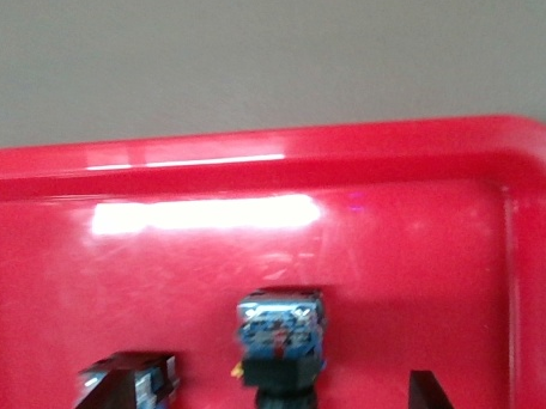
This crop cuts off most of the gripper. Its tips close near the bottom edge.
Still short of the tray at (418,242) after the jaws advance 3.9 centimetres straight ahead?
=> Yes.
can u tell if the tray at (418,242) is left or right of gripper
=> Right.
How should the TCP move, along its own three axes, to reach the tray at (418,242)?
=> Right: 6.3 centimetres, up: 4.9 centimetres, forward: 5.0 centimetres.
